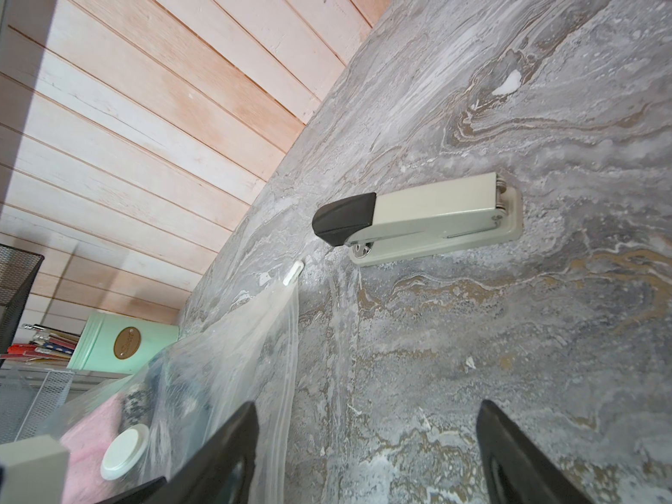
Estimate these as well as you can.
**Question:** For a straight-on approach to the cream stapler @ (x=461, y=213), what lateral and vertical repositioning does the gripper need first?
Options: right 0.055 m, down 0.030 m | left 0.055 m, up 0.030 m | left 0.055 m, down 0.030 m | right 0.055 m, up 0.030 m
**Answer:** right 0.055 m, up 0.030 m

**Question:** What forward distance along the gripper's pointing direction separates the fingertips from the cream stapler?
Options: 0.384 m | 0.201 m | 0.105 m | 0.734 m
**Answer:** 0.105 m

